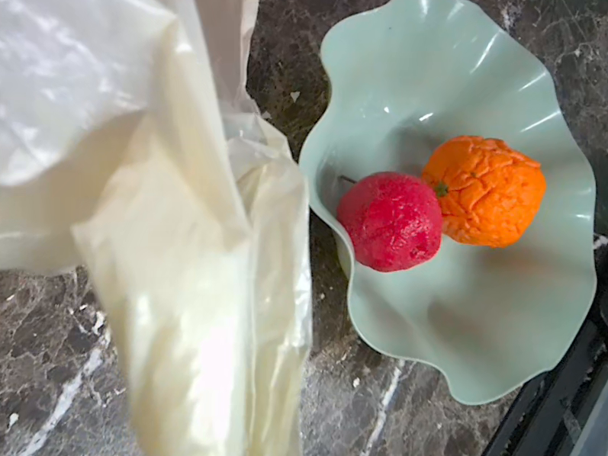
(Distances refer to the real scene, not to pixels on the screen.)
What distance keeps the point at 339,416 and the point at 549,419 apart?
185 mm

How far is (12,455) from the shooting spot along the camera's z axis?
0.728 ft

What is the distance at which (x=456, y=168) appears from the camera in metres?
0.34

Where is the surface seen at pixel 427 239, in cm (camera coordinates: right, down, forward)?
(6.5, 0.5, 30.7)

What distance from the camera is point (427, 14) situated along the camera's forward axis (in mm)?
334

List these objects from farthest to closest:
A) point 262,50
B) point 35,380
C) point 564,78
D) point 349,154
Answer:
1. point 564,78
2. point 349,154
3. point 262,50
4. point 35,380

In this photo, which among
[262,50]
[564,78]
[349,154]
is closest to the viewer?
[262,50]

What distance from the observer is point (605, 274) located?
1.609ft

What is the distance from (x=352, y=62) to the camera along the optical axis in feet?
1.01

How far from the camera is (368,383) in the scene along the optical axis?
1.112 feet

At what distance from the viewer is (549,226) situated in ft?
1.25

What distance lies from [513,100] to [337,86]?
146 mm

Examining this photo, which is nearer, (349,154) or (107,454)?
(107,454)

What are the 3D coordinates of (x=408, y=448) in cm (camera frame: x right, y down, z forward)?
(6.0, 12.6, 34.9)

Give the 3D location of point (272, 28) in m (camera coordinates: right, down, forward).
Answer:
(-0.023, -0.125, 0.335)

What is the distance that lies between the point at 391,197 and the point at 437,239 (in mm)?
38

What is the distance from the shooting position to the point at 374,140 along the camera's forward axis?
36.4 centimetres

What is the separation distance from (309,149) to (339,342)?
121 millimetres

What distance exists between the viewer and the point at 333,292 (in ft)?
1.09

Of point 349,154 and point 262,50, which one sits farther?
point 349,154

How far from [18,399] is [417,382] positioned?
0.24 meters

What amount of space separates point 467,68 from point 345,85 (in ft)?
0.33
